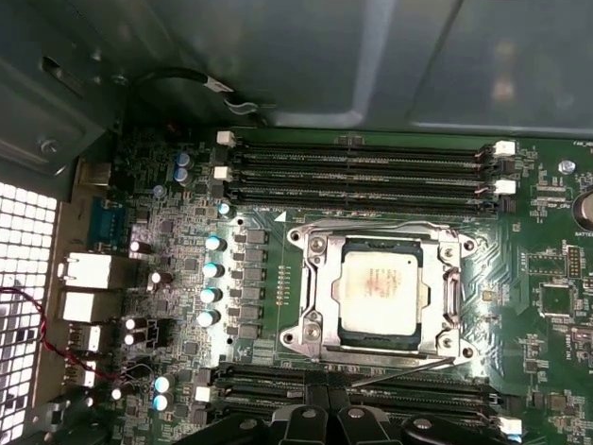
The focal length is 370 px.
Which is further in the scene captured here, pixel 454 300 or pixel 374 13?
pixel 454 300

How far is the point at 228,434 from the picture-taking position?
0.09m

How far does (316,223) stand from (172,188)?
8.8 cm

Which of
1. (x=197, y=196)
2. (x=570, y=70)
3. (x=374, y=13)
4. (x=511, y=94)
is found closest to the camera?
(x=374, y=13)

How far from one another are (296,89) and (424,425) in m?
0.15

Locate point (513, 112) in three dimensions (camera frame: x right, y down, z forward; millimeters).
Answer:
(109, -55, 186)

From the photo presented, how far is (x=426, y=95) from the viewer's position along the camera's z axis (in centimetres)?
17.6

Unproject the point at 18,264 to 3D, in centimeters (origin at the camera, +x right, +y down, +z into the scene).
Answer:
(-12.3, 1.8, 16.3)

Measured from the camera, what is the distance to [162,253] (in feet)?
0.70

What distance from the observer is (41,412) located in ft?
0.58

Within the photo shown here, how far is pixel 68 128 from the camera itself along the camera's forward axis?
159 millimetres

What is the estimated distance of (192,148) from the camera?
0.22m

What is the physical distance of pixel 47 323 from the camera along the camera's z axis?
7.08 inches

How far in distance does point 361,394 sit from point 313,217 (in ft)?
0.32

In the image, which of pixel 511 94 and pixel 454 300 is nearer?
pixel 511 94

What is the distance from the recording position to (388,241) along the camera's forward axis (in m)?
0.20

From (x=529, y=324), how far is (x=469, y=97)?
0.395 ft
